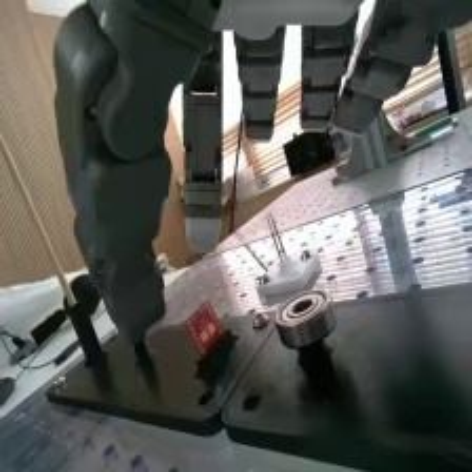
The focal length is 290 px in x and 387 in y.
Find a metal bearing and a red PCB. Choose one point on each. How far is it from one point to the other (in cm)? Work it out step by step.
Metal bearing: at (306, 319), depth ≈ 10.9 cm
Red PCB: at (205, 329), depth ≈ 15.4 cm
Offset in the image plane ≈ 4.6 cm
Depth offset = 15.4 − 10.9 = 4.5 cm
Total distance = √(offset in the image plane² + depth offset²) = √(4.6² + 4.5²) = 6.4 cm
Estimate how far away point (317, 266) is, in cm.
21.6
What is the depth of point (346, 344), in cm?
11.6
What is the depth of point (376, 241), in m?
0.207
